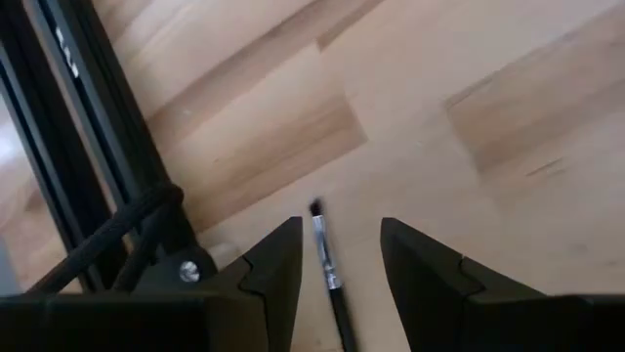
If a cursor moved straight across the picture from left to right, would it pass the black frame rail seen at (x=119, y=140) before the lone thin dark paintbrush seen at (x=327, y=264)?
yes
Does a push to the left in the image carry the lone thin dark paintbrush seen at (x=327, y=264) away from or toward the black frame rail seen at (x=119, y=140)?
toward
